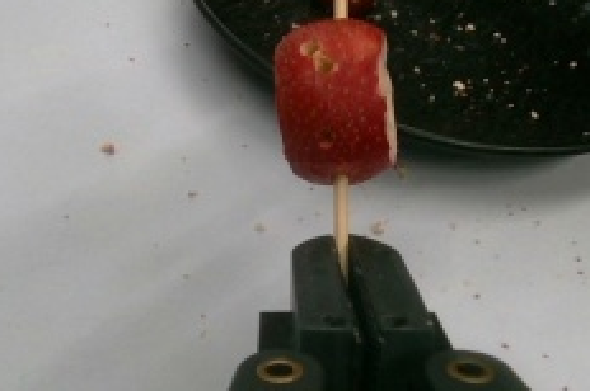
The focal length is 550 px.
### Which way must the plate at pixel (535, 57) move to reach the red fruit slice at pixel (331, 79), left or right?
Left.

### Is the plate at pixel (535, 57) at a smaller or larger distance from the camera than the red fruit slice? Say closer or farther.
Farther.

